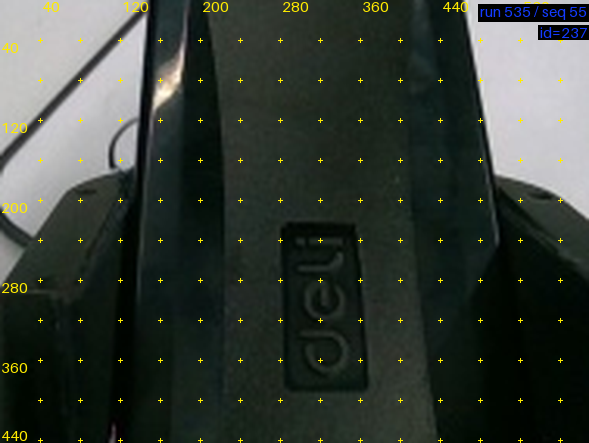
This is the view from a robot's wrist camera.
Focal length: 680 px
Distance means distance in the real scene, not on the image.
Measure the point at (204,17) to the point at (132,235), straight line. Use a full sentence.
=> The estimated distance from the point at (132,235) to the point at (204,17) is 31 millimeters.
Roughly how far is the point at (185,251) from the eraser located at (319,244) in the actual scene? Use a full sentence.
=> The point at (185,251) and the eraser located at (319,244) are 16 millimeters apart.
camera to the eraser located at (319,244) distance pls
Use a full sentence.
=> In camera coordinates, the eraser located at (319,244) has a depth of 80 millimeters.
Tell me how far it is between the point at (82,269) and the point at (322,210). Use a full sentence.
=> As the crow flies, the point at (82,269) to the point at (322,210) is 29 millimeters.
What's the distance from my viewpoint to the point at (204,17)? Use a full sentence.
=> Seen from the camera, the point at (204,17) lies at a depth of 90 millimeters.
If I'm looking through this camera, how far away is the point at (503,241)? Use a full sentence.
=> Relative to the camera, the point at (503,241) sits at a depth of 84 millimeters.
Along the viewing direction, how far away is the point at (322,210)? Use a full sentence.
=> The range from the camera to the point at (322,210) is 82 millimeters.
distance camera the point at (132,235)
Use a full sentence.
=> The distance between the lens and the point at (132,235) is 82 millimeters.
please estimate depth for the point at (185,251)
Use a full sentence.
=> The point at (185,251) appears at a camera distance of 78 millimeters.
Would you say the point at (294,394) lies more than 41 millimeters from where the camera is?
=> yes
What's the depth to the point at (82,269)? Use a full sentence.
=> The z-distance from the camera to the point at (82,269) is 68 millimeters.
